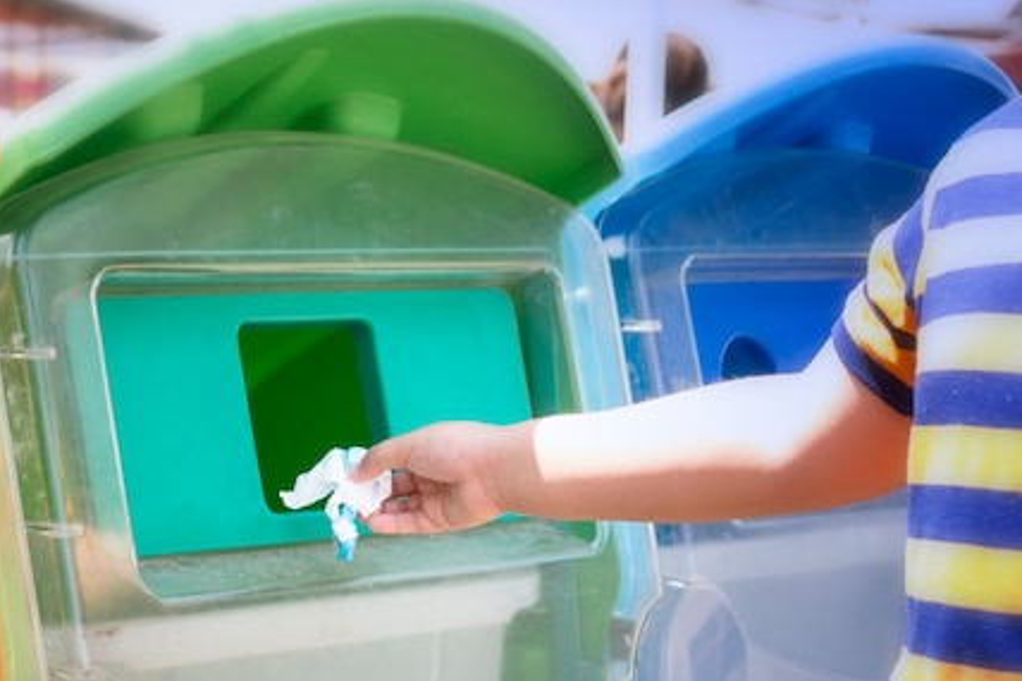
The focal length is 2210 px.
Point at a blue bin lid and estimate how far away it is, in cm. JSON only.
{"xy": [832, 111], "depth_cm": 211.0}
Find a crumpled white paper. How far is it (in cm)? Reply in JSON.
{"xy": [340, 495], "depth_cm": 168.2}
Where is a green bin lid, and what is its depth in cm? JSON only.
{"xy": [330, 91], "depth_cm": 179.9}
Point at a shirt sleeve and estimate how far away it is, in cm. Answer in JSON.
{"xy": [884, 316], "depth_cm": 152.0}
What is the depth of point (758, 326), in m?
2.14
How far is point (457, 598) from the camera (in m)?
1.83
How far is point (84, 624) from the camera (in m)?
1.66
